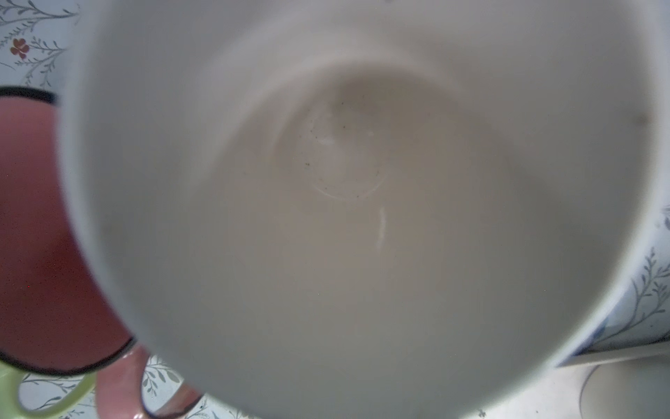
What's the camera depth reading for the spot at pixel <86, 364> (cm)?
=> 7.9
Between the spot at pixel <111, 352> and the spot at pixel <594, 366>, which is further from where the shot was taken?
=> spot at pixel <594, 366>
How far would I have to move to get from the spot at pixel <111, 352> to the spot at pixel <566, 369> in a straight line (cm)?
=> 29.4
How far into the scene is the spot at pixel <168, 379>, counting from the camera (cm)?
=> 21.0
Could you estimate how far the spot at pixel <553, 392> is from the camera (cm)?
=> 19.2
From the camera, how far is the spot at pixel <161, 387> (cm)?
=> 21.2
